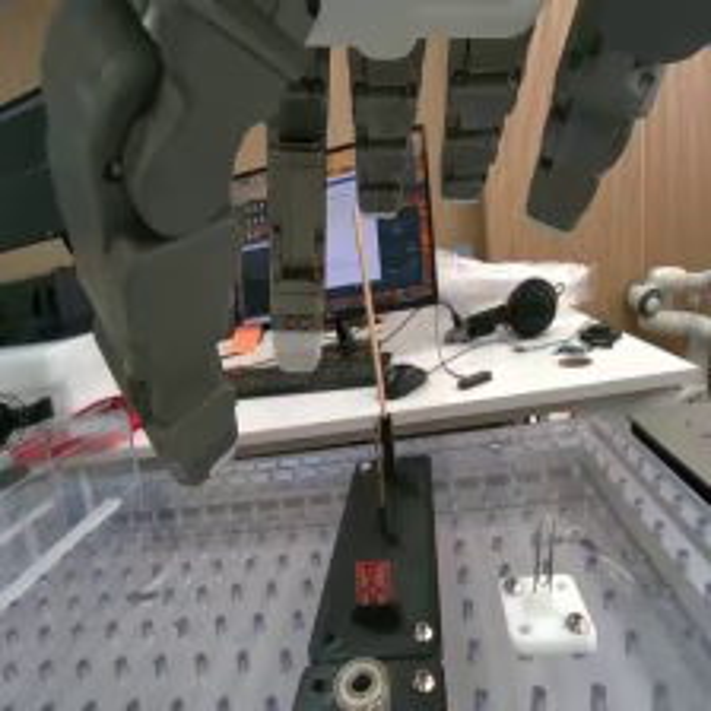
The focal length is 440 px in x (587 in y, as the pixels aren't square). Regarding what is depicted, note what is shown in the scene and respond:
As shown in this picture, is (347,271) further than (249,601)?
Yes

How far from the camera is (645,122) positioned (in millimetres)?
2260

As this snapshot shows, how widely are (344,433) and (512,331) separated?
18.57 inches

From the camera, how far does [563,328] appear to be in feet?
3.220

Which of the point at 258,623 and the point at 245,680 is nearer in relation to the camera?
the point at 245,680

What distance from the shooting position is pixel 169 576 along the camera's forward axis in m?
0.307

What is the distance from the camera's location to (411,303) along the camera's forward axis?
3.356 ft

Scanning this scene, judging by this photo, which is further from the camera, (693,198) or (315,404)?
(693,198)

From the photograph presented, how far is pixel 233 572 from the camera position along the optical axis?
0.297 metres

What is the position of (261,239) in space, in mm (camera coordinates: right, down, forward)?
(-251, -220, 1111)

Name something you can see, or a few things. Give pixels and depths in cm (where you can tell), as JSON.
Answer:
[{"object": "bearing", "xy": [360, 687], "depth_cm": 18.1}, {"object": "black plate", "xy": [388, 547], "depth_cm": 28.1}, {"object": "wooden stick", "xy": [369, 293]}]

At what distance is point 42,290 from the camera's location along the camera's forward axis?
3.593ft

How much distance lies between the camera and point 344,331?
1133 mm

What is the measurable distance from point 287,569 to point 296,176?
219mm

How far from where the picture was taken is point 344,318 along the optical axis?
1.066 metres

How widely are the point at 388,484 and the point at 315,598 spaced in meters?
0.110

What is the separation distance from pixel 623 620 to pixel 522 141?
242.2 cm

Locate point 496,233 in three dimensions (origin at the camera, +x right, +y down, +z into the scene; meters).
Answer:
(0.745, -0.495, 2.367)
